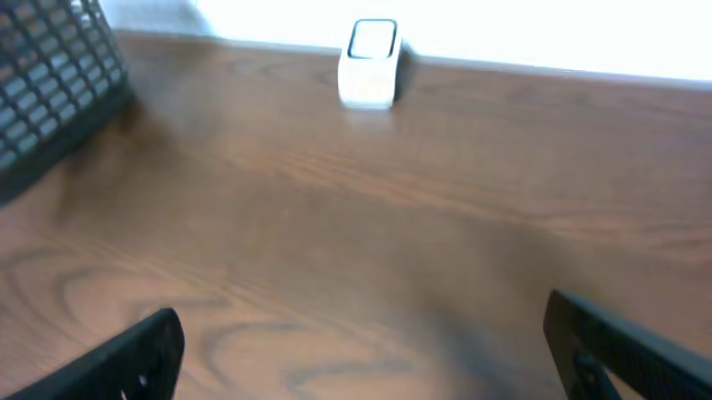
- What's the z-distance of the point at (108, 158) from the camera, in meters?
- Looks like 0.550 m.
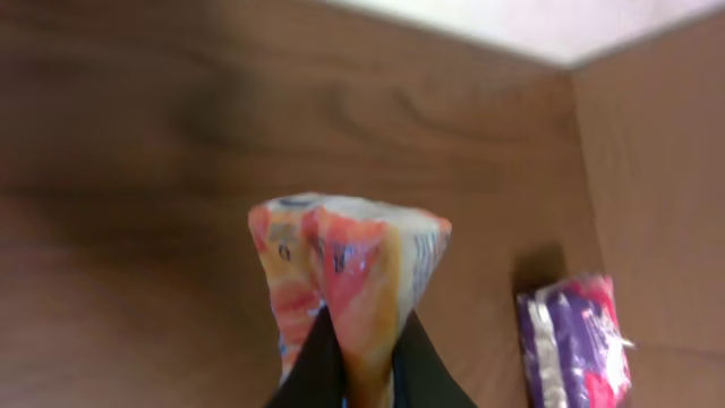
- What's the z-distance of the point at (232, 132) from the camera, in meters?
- Looks like 0.204 m.
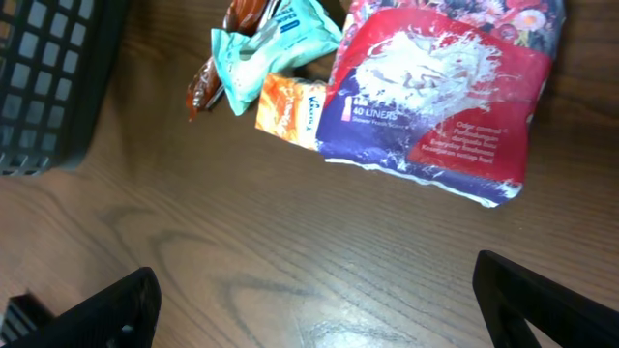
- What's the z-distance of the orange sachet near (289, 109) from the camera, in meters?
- Looks like 0.259 m.
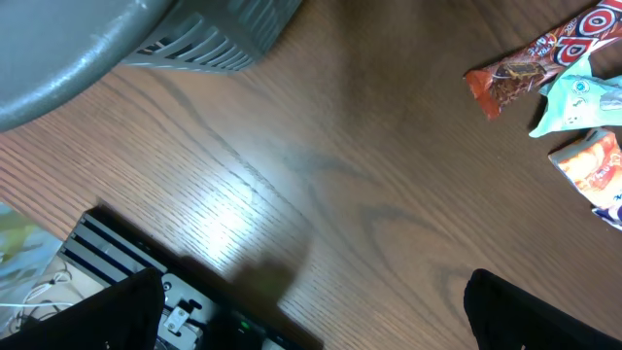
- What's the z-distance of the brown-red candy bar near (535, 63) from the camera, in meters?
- Looks like 0.296 m.
